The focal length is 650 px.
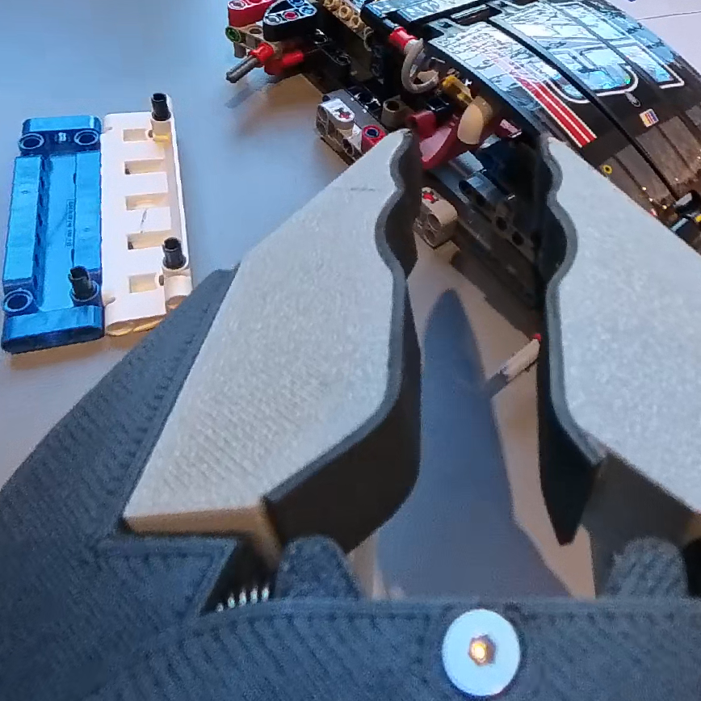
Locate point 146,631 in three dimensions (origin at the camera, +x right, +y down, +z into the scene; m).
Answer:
(-0.015, 0.022, 0.065)

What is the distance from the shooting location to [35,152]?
0.757ft

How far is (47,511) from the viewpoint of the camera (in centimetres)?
7.5

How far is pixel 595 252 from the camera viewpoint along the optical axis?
9.3cm

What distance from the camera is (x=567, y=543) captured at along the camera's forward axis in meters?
0.17

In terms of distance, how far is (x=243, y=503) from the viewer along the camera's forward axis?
0.07 meters

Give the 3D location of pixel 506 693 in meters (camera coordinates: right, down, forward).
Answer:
(0.013, 0.024, 0.054)

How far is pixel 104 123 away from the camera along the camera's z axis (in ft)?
0.81

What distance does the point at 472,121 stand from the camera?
0.585 ft

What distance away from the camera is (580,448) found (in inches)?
2.78

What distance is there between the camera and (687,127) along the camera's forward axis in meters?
0.17
